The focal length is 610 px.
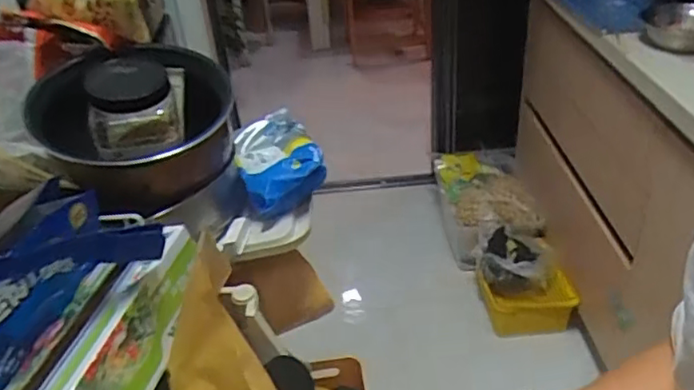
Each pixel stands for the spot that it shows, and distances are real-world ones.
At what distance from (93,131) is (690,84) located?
103.5cm

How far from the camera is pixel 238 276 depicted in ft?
2.728

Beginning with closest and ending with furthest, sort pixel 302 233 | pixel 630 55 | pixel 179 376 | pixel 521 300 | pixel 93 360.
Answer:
pixel 93 360 < pixel 179 376 < pixel 302 233 < pixel 630 55 < pixel 521 300

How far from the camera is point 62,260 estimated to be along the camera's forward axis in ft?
1.574

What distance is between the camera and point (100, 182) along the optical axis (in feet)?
2.104

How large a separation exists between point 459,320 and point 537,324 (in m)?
0.213

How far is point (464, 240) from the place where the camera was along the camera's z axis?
1.661 meters

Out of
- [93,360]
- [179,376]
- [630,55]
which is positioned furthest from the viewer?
[630,55]

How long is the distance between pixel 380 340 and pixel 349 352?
0.087m

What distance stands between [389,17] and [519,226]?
1027 millimetres

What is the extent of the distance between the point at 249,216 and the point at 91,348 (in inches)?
12.63

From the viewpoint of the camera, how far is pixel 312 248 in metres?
2.031

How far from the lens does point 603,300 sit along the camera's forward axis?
156.0 cm

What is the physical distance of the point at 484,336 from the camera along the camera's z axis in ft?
5.306

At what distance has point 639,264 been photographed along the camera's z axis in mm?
1488

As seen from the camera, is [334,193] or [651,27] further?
[334,193]

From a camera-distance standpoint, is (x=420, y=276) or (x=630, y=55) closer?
(x=630, y=55)

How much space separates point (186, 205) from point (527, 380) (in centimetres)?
117.9

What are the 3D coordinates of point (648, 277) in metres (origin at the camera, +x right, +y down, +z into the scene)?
(0.730, 0.200, 1.472)

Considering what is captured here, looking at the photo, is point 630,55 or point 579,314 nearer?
point 630,55

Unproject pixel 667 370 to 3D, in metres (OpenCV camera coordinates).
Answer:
(0.200, 0.110, 0.380)

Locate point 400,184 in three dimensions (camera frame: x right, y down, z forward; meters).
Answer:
(0.179, -0.036, 2.060)

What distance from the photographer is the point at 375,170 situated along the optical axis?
2.274 metres
